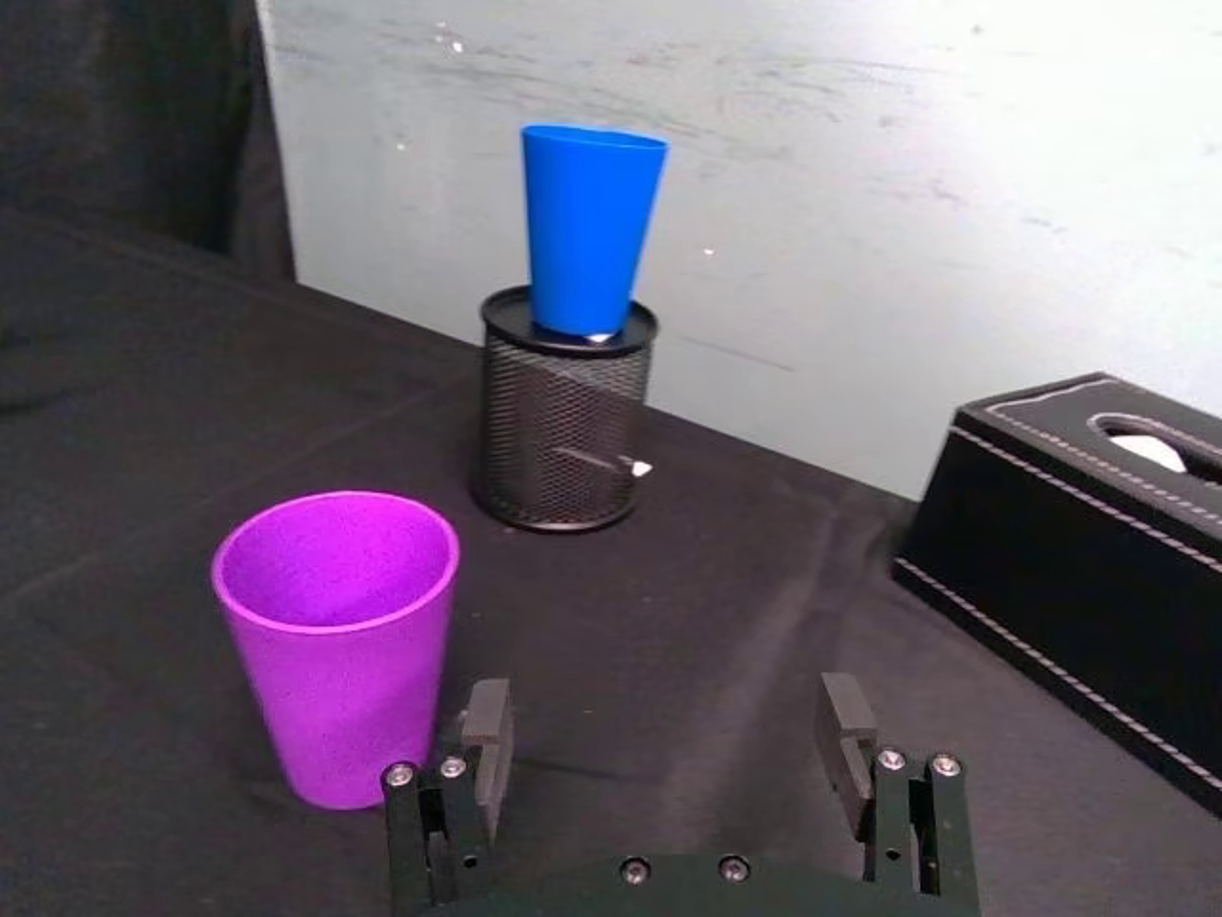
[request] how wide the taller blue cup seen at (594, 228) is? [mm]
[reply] 52 mm
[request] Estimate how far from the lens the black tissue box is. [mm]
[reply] 290 mm
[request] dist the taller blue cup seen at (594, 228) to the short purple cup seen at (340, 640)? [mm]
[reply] 200 mm
